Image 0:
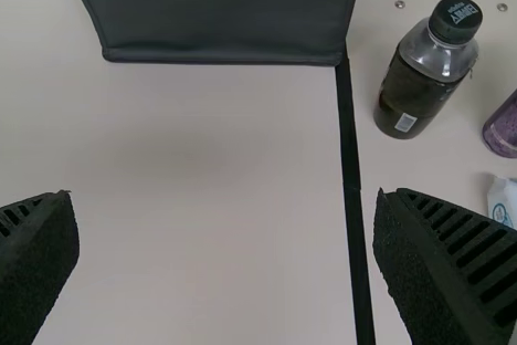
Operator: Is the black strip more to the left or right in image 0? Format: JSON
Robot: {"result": "right"}
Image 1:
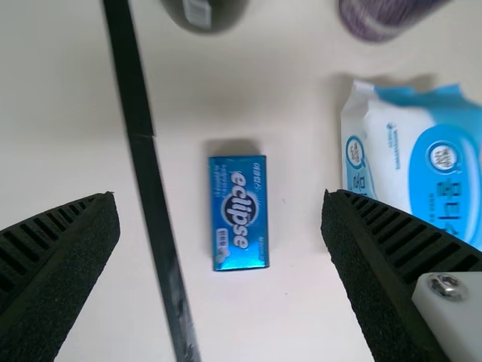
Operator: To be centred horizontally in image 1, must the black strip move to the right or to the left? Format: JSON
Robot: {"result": "right"}
